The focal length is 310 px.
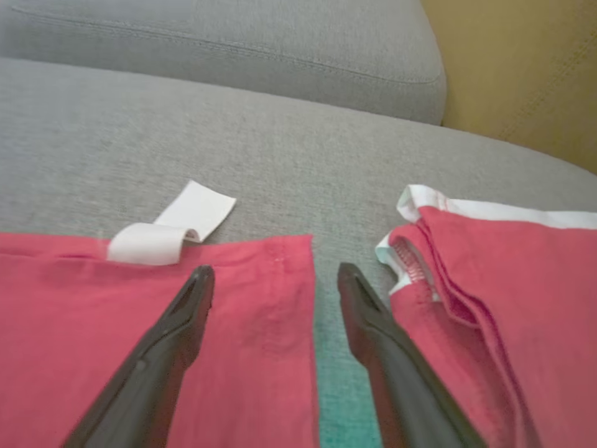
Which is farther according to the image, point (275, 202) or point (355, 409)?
point (275, 202)

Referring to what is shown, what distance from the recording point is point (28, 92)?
174mm

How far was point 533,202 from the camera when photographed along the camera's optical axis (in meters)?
0.22

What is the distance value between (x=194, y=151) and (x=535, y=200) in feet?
0.74

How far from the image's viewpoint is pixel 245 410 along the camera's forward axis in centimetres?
8.5

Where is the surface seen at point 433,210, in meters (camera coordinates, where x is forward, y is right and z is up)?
(0.136, 0.057, 0.005)

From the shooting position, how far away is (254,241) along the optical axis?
0.437 ft

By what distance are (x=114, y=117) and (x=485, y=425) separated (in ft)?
0.72

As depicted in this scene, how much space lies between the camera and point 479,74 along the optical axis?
0.42m

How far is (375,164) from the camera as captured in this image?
0.20 metres

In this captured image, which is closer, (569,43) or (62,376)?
(62,376)

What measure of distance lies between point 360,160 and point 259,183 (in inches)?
2.84

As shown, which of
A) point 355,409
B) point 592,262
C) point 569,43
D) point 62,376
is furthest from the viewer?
point 569,43

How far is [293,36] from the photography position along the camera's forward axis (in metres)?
0.34

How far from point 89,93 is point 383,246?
7.83 inches

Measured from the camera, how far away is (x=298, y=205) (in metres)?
0.16

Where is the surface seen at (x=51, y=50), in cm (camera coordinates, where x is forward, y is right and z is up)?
(30.5, -25.9, 18.4)

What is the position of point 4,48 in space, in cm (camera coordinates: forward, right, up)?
(30.8, -32.0, 19.4)

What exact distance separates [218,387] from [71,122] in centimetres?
16.5

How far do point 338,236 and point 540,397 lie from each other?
3.63 inches

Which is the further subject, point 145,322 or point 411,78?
point 411,78

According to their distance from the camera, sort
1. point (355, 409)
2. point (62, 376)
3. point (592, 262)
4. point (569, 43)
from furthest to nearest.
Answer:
point (569, 43), point (592, 262), point (355, 409), point (62, 376)

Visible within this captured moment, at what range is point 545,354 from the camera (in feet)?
0.31
